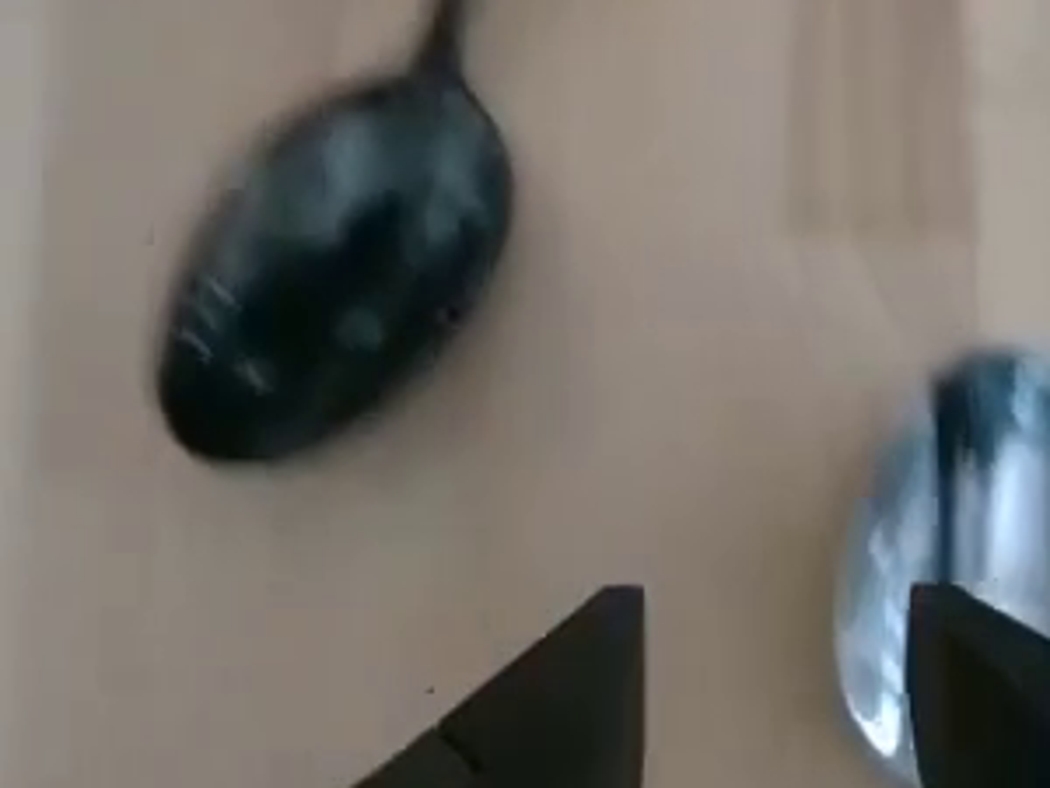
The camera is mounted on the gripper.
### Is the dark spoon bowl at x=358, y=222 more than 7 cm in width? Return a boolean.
false

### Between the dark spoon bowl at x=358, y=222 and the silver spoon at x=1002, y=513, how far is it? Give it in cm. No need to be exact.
9

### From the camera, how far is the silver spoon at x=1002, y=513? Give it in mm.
137

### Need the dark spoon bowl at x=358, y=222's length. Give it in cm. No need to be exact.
6

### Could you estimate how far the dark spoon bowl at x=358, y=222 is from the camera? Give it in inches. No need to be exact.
6

